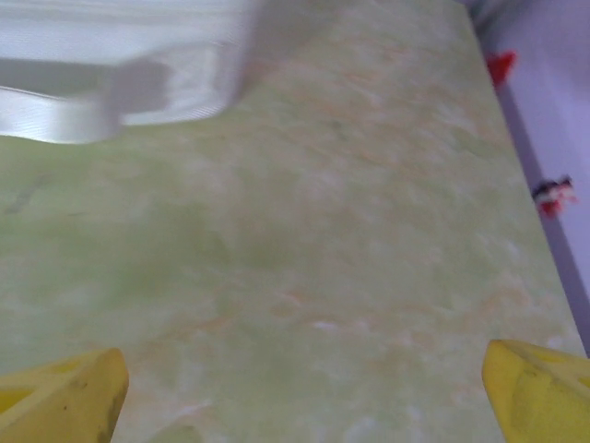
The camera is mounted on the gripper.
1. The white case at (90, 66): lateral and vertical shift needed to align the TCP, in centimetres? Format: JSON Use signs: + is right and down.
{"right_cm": -9.1, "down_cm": -6.9}
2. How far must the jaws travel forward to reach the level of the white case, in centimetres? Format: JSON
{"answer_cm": 9.8}
